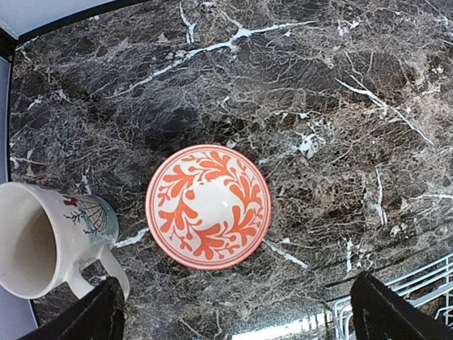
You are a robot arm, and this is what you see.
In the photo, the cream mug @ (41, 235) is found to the left of the gripper.
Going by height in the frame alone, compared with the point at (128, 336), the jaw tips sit higher.
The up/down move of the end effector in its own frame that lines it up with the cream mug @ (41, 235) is 91 mm down.
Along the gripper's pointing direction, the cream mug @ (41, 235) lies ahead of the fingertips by 112 mm.
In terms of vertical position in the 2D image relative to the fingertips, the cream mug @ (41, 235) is further up.
